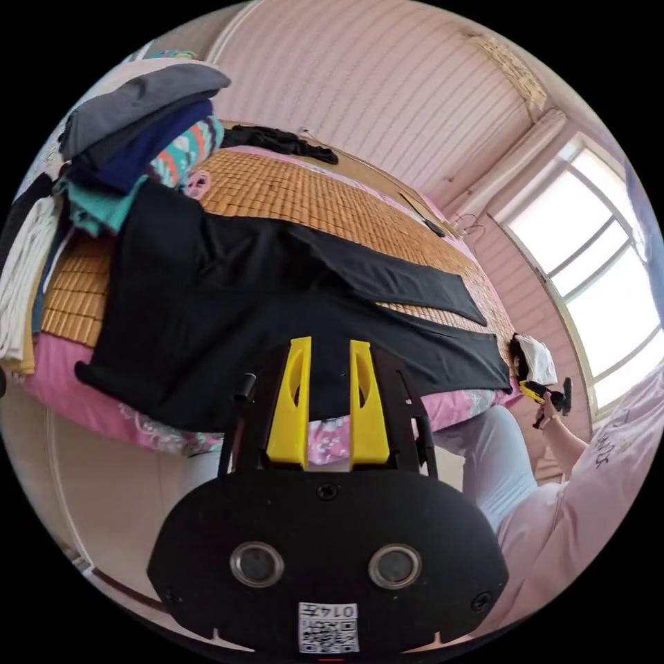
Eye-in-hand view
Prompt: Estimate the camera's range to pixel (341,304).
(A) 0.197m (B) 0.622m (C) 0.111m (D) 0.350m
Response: D

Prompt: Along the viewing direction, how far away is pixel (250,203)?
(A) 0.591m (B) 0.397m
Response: B

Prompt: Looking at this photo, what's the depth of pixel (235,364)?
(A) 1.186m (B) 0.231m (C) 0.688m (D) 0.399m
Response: B

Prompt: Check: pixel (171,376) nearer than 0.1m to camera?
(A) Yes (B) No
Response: B

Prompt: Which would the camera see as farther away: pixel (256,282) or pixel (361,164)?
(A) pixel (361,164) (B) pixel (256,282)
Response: A

